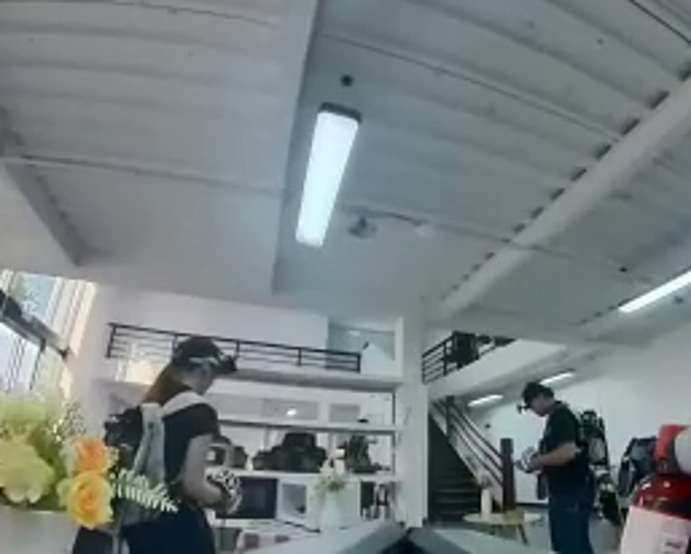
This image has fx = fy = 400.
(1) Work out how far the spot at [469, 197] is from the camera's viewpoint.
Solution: 2866 mm
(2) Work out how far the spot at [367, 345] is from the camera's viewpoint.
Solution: 4803 mm
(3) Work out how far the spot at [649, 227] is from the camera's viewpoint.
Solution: 2812 mm
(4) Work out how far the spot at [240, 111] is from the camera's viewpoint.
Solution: 2317 mm
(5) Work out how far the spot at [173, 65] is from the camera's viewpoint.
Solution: 2050 mm
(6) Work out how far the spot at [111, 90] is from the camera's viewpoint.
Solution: 2194 mm
